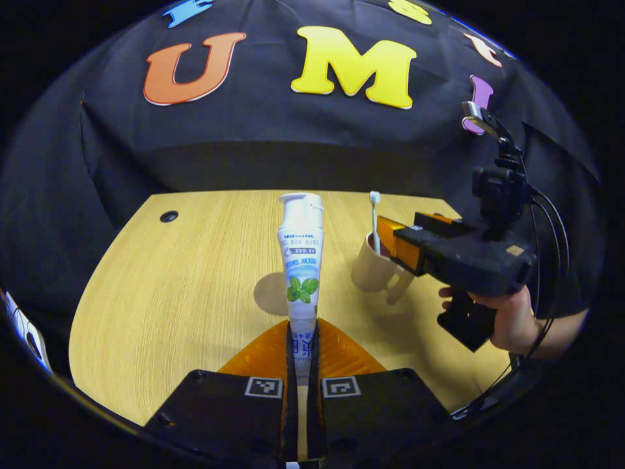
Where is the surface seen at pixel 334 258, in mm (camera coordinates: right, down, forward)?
(44, 55, 417)

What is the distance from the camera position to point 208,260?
1.237 ft

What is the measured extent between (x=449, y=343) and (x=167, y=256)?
0.591 m

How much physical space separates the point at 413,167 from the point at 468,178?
0.914ft

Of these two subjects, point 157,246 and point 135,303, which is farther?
point 157,246

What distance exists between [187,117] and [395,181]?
65.8 cm

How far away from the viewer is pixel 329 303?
0.329 meters

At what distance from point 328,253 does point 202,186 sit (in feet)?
1.425

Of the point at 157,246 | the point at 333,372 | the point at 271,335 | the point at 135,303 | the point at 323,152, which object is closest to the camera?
the point at 333,372

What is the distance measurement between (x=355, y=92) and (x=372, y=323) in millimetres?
599

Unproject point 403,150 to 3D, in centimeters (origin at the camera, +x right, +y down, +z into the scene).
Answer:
(27.3, -28.8, 53.6)

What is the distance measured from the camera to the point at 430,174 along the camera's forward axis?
0.605m

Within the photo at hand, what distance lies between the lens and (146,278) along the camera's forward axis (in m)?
0.310

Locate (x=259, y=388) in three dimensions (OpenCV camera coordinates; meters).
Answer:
(-0.020, 0.066, 0.057)

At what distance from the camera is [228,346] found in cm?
24.4

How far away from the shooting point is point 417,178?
617 mm

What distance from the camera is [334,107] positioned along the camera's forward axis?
447 millimetres

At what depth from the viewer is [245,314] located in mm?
297

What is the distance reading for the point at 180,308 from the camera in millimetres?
281

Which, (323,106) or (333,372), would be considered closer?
(333,372)

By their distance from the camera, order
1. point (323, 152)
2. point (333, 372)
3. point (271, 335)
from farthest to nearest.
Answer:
point (323, 152) → point (271, 335) → point (333, 372)

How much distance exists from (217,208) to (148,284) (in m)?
0.291
